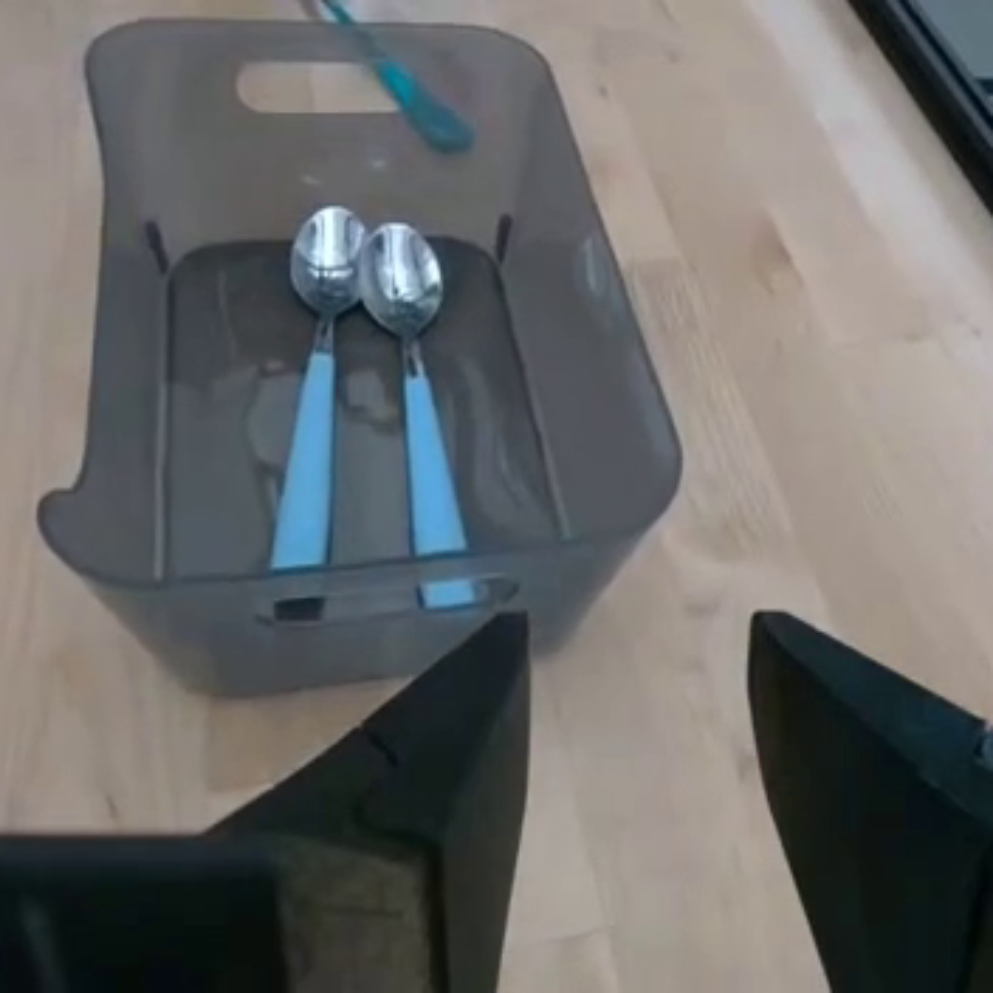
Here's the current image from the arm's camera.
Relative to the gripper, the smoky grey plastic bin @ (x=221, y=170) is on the left.
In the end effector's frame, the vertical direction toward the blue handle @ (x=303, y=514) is down.
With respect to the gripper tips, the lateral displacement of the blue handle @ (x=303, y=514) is 8.3 centimetres left.
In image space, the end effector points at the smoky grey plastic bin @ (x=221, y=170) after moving up.
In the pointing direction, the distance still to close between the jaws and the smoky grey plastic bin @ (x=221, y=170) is 23.6 centimetres.
